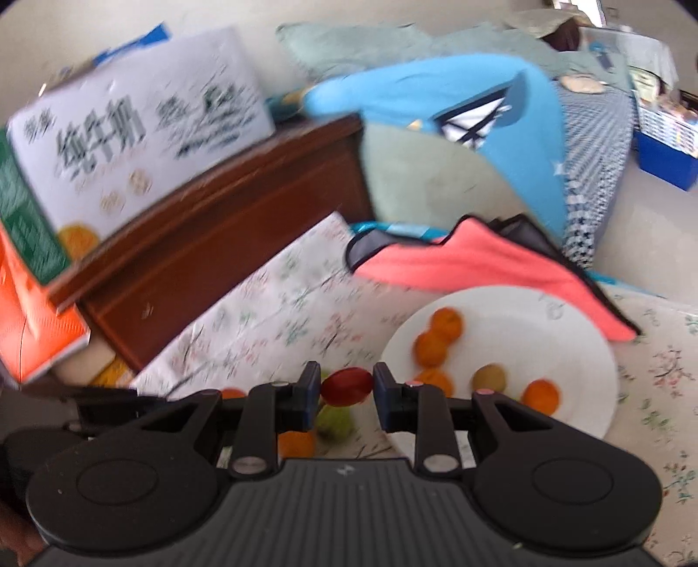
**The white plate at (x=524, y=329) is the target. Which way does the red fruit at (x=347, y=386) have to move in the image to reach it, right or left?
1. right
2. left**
1. right

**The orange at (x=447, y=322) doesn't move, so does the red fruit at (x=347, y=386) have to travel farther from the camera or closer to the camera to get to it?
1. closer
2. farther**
2. farther

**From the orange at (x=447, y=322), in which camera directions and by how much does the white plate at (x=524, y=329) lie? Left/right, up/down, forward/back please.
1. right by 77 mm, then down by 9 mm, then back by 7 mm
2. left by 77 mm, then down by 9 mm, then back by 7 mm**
1. right by 77 mm, then down by 9 mm, then back by 7 mm

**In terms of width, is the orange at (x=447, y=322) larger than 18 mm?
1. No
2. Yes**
2. Yes

